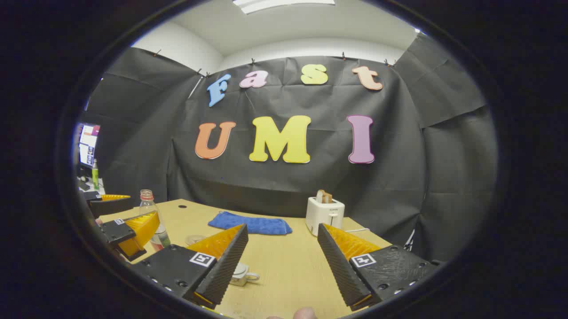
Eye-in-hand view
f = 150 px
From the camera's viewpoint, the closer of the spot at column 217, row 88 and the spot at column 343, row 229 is the spot at column 343, row 229.
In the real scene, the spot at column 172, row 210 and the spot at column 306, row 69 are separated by 139.4 centimetres, point to point.
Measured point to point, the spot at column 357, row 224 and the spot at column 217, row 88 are 158.4 centimetres apart.
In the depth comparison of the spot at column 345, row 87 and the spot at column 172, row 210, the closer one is the spot at column 172, row 210.
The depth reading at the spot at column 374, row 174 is 66.5 centimetres.
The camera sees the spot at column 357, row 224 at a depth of 60.9 centimetres.
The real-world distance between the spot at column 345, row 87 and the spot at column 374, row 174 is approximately 66.2 centimetres.
